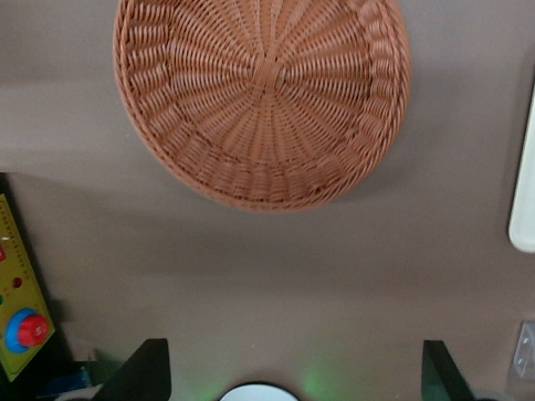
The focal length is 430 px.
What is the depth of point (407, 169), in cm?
51.8
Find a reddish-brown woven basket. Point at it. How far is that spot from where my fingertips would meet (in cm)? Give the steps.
Where the fingertips would meet: pixel (299, 346), depth ~ 16.3 cm
Reddish-brown woven basket: pixel (263, 67), depth ~ 45.8 cm
Ahead = object depth - fingertip depth = 45.8 - 16.3 = 29.5 cm
Right of the fingertips ~ -6.0 cm
Down from the fingertips ~ -20.4 cm
Total distance = sqrt(ahead**2 + right**2 + down**2) = sqrt(29.5**2 + (-6.0)**2 + (-20.4)**2) = 36.4 cm
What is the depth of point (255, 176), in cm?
50.6
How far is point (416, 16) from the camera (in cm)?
44.0
